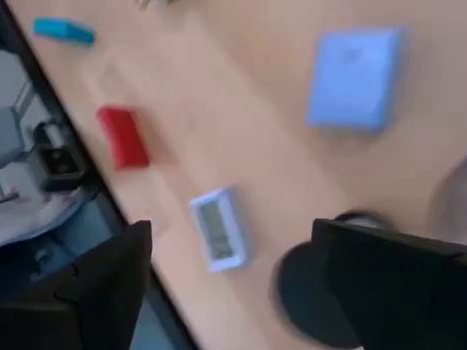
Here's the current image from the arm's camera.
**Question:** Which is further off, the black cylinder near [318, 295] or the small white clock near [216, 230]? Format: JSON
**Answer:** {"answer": "small white clock"}

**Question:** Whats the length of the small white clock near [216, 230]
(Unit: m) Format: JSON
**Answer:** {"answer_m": 0.064}

